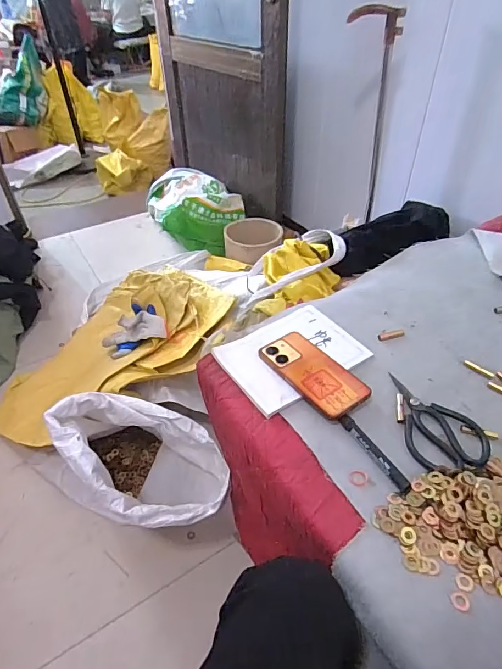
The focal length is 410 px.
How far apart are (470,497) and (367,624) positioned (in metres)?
0.172

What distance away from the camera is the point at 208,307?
3.779 ft

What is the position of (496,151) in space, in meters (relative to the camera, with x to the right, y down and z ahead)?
(0.530, -0.395, 0.886)

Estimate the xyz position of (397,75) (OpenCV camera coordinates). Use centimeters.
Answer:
(35.2, -62.2, 98.9)

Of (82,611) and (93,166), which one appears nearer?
(82,611)

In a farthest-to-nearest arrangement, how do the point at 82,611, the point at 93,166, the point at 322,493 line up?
the point at 93,166, the point at 82,611, the point at 322,493

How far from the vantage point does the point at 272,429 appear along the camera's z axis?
1.761ft

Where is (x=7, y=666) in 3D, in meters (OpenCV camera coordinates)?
(-0.422, 0.575, 0.712)

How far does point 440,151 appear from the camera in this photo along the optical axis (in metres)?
0.988

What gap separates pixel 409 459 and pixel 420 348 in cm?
20.3

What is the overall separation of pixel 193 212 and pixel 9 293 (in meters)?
0.667

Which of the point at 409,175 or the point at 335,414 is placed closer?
the point at 335,414

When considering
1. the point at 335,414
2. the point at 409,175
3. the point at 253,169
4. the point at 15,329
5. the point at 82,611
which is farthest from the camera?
the point at 253,169

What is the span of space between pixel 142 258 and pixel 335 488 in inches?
53.95

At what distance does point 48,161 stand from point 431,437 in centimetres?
260.2

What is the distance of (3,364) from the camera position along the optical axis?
121.8 centimetres

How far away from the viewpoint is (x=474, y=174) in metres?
0.945

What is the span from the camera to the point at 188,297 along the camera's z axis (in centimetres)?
117.4

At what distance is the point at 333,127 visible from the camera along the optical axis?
49.42 inches

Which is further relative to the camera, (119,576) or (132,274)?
(132,274)

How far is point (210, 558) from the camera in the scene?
827mm

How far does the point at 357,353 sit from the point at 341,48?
93.5cm

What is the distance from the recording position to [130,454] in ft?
3.272
